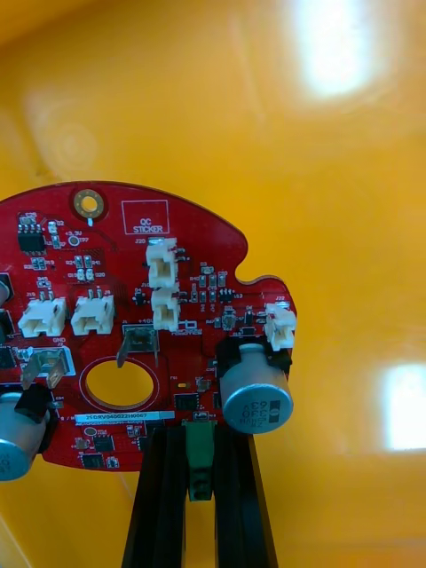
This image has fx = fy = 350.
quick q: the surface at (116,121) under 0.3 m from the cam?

Yes

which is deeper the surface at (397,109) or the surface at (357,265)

The surface at (357,265)

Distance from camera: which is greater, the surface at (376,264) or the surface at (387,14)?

The surface at (376,264)

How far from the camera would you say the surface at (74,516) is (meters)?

0.174 m

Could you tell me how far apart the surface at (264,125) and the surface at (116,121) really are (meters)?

0.060 m

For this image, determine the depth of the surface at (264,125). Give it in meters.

0.136 m

